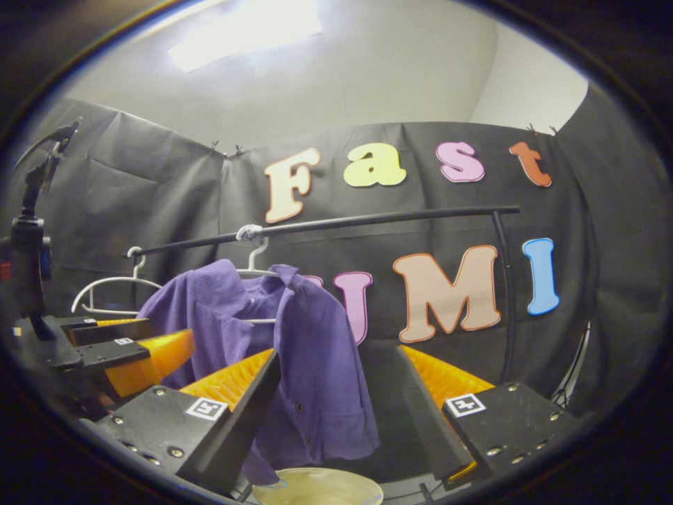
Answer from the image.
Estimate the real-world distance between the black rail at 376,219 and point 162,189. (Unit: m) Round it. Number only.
0.82
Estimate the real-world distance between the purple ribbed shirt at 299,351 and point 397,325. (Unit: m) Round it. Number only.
0.37
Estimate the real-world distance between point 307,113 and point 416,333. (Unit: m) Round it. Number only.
2.00
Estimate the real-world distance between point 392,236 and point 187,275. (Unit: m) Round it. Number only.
0.59
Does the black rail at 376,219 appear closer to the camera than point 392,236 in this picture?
yes
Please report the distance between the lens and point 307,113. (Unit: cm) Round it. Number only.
160
